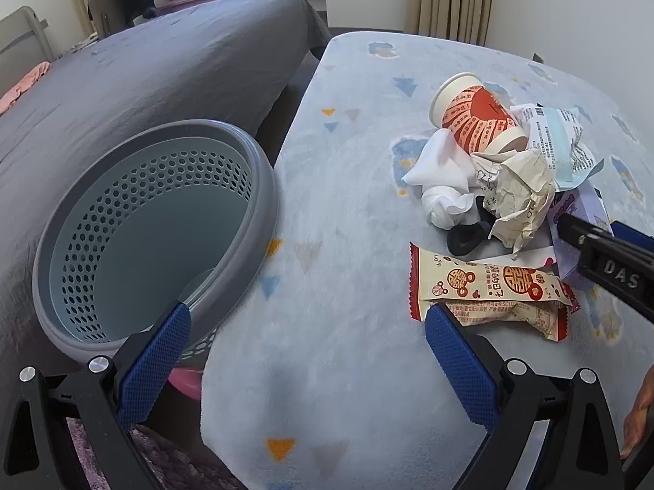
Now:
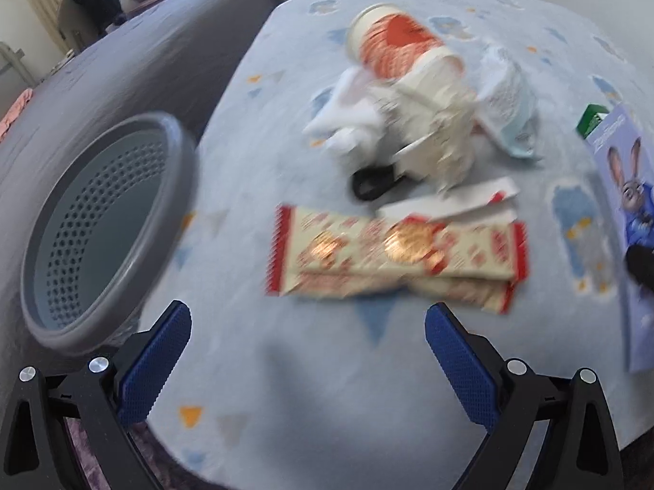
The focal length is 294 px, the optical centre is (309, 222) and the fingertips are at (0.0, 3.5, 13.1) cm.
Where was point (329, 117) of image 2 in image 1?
[427, 174]
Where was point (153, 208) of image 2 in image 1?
[244, 224]
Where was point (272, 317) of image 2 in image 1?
[373, 354]
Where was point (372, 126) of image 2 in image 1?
[462, 189]
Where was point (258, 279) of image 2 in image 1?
[359, 316]
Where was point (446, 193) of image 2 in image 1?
[517, 254]
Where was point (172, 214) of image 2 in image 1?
[262, 235]
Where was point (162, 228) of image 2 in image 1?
[254, 248]
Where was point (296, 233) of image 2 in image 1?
[427, 268]
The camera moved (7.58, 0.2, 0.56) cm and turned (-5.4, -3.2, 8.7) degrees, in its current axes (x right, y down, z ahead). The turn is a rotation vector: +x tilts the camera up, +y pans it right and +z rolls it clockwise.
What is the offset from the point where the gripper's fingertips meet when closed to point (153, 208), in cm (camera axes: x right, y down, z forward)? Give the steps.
In image 1: (244, 224)
Lens distortion: too large to triangulate
Estimated depth ≈ 18.6 cm
Right of the camera ≈ -11.0 cm
Down from the camera ≈ -1.0 cm
From the fingertips = (right, down, depth) - fingertips = (-11.0, -1.0, 18.6) - (0.0, 3.5, 13.1) = (-11.0, -4.5, 5.5) cm
Is that point where the fingertips would close? no
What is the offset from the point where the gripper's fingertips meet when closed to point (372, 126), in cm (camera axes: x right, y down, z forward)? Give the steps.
In image 1: (462, 189)
Lens distortion: too large to triangulate
Estimated depth ≈ 17.6 cm
Right of the camera ≈ 4.0 cm
Down from the camera ≈ -6.1 cm
From the fingertips = (right, down, depth) - fingertips = (4.0, -6.1, 17.6) - (0.0, 3.5, 13.1) = (4.0, -9.6, 4.5) cm
Is that point where the fingertips would close? no
